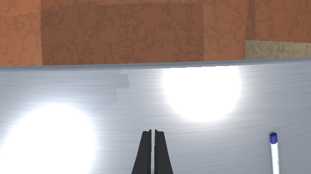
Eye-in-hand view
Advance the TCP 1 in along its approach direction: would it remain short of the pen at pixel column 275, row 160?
yes
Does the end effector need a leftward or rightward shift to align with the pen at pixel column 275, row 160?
right
